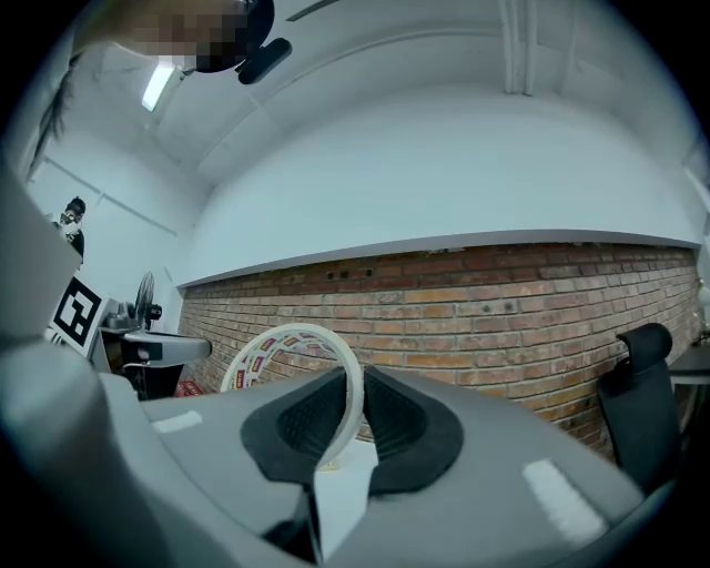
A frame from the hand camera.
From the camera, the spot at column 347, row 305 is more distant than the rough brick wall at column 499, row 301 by 9 inches.
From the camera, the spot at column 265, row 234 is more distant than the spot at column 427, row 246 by 13 inches.
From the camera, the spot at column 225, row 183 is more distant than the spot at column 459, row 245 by 53 inches.
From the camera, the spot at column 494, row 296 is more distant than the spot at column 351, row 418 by 17 inches.
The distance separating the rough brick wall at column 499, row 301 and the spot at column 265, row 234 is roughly 48 inches.
